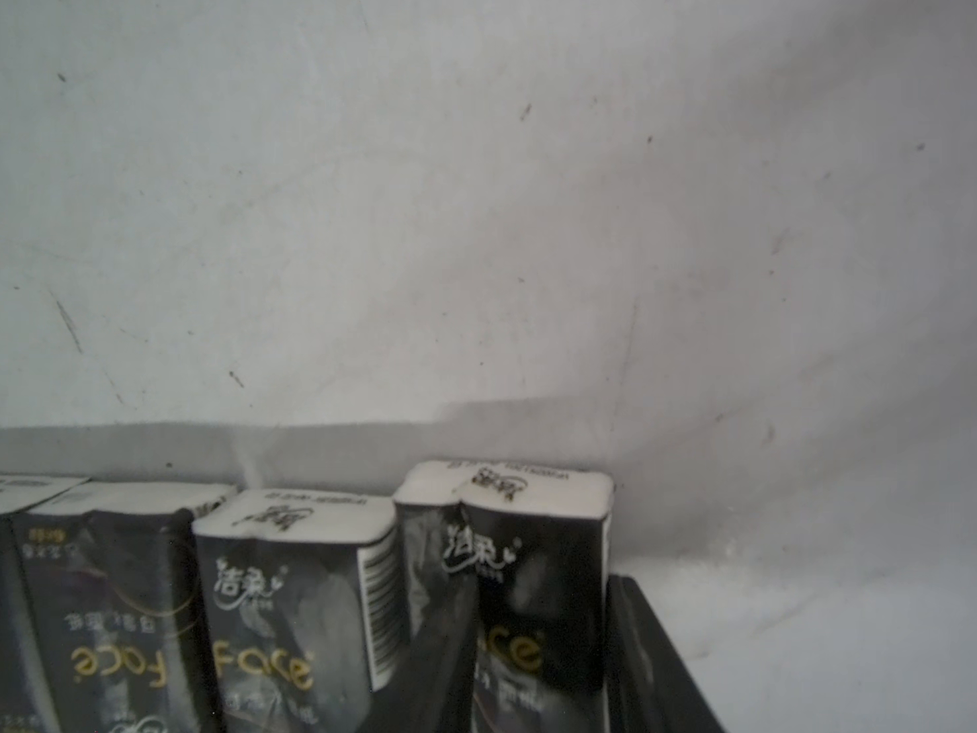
The Euclidean distance from the gripper fingertips to the box at pixel (300, 554) is 0.05 metres.
